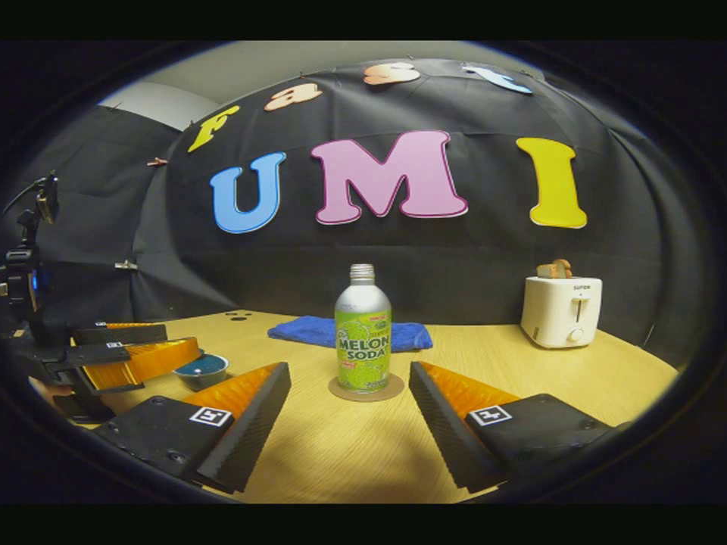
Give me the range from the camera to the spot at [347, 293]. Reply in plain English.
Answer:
The range from the camera to the spot at [347, 293] is 276 millimeters.
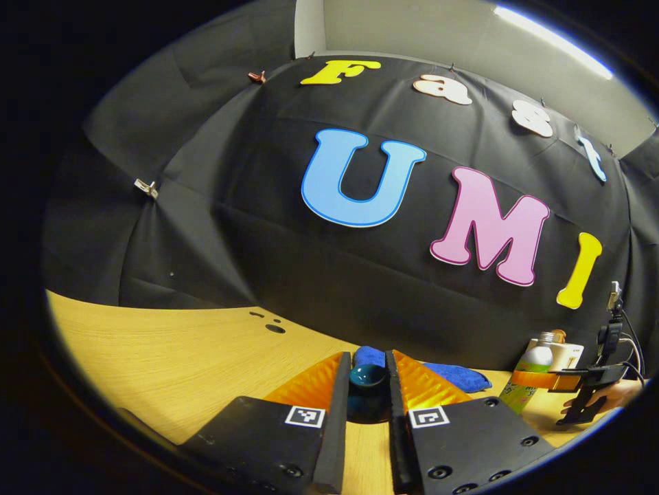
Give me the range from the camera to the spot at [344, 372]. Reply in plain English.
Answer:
The range from the camera to the spot at [344, 372] is 107 millimeters.
